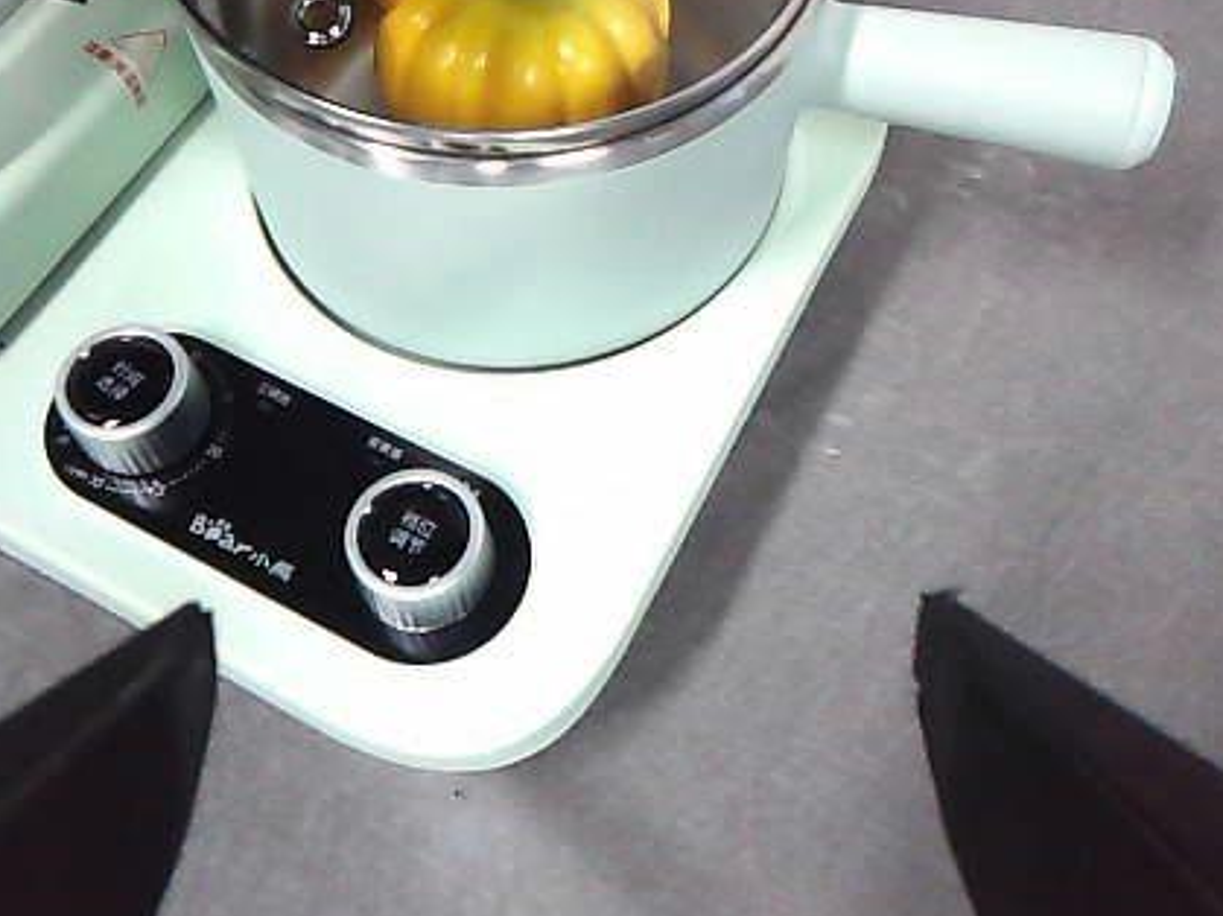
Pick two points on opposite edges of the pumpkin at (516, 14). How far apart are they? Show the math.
Actual size ≈ 7.8 cm
Edge pixels: (380, 14), (672, 14)
Size in pixels = 672 − 380 = 292 px
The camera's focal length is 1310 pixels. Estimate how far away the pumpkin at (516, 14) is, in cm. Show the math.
Depth = focal length × actual size ÷ size in pixels = 1310 × 7.8 ÷ 292 = 35.0 cm
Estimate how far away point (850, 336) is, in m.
0.408
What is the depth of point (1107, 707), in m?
0.099
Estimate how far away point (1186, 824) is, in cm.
8.1
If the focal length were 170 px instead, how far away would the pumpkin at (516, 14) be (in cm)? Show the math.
Depth = focal length × actual size ÷ size in pixels = 170 × 7.8 ÷ 292 = 4.5 cm
